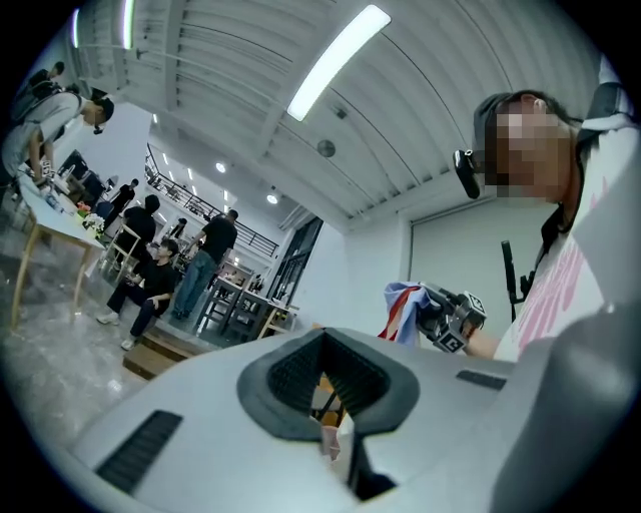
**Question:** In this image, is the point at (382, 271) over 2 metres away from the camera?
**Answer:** no

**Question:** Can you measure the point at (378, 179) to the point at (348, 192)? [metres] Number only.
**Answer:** 0.51

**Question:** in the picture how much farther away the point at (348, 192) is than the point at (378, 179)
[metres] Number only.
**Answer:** 0.36

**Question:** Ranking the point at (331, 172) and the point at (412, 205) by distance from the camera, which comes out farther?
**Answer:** point at (331, 172)

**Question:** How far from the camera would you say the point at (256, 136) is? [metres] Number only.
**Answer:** 1.67

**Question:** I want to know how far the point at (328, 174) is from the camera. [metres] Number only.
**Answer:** 2.01

